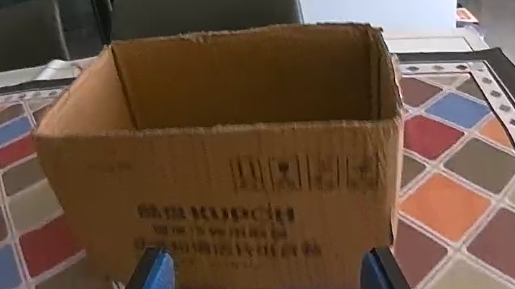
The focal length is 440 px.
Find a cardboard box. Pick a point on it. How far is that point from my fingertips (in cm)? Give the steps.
Where the fingertips would meet: at (270, 260), depth ≈ 12.9 cm
Cardboard box: at (250, 153), depth ≈ 23.8 cm
Forward = object depth − fingertip depth = 23.8 − 12.9 = 10.9 cm
Right of the fingertips ≈ -1.0 cm
Down from the fingertips ≈ -2.8 cm
Straight-line distance = √(forward² + right² + down²) = √(10.9² + (-1.0)² + (-2.8)²) = 11.3 cm
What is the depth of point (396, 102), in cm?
23.9
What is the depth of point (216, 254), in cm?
29.4
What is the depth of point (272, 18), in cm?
77.0
